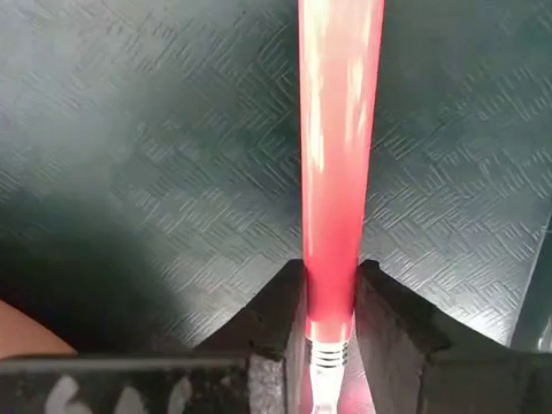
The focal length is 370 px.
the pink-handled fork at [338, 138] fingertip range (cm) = 4
